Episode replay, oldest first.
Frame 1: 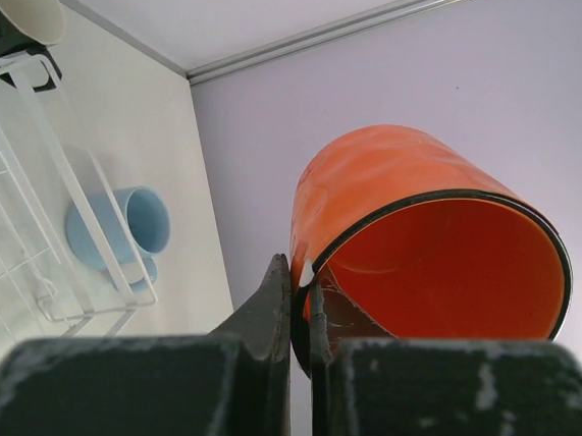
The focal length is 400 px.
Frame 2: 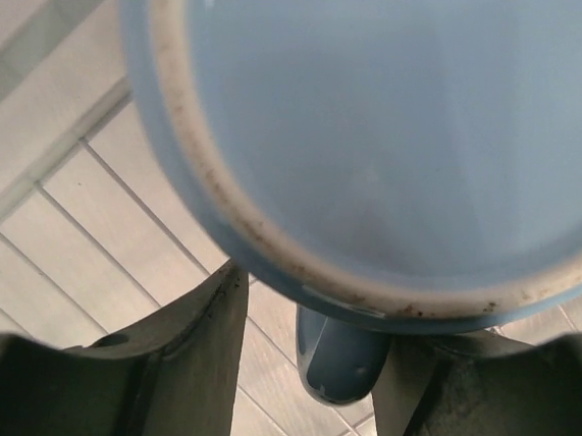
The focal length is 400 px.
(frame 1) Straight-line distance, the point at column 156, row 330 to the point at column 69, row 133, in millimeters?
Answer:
310
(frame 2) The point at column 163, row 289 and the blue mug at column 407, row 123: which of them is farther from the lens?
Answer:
point at column 163, row 289
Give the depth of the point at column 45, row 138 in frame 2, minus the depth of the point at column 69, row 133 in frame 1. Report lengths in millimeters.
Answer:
-353
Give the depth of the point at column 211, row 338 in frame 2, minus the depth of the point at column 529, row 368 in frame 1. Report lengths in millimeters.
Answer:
64
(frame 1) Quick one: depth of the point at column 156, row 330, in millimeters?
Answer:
619
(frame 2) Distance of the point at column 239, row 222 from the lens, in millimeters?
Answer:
63
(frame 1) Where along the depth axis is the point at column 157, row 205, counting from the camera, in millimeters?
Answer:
556
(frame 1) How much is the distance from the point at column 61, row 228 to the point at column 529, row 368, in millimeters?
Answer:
552
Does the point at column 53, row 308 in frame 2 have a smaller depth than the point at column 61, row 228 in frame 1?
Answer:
yes
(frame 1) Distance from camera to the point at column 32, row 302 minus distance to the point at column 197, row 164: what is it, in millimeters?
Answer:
-431
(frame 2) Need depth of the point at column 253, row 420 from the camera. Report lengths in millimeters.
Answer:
231
